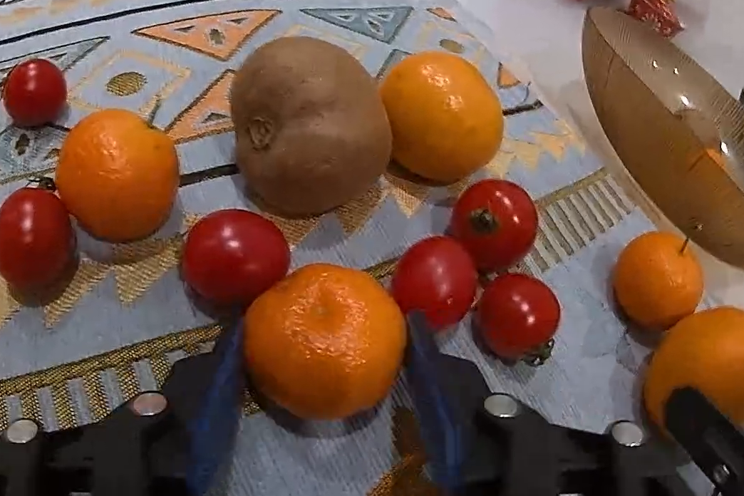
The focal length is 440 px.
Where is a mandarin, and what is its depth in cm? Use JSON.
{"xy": [324, 339], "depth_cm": 10.0}
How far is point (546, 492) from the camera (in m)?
0.052
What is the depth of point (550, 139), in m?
0.225
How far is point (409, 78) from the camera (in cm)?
16.0
